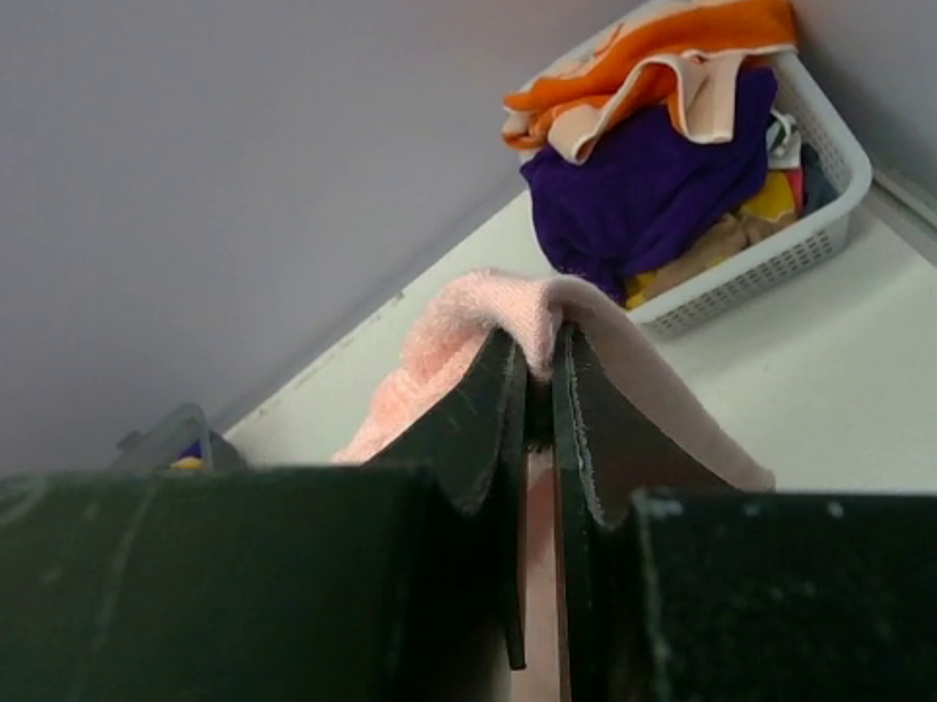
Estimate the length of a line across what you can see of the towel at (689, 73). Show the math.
Actual size ≈ 23.4 cm
Opposite edges: (549, 145), (791, 21)
Size in pixels = √((791 − 549)² + (145 − 21)²) = 272 px
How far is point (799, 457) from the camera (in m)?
0.576
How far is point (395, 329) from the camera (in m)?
0.894
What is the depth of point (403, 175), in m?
0.845
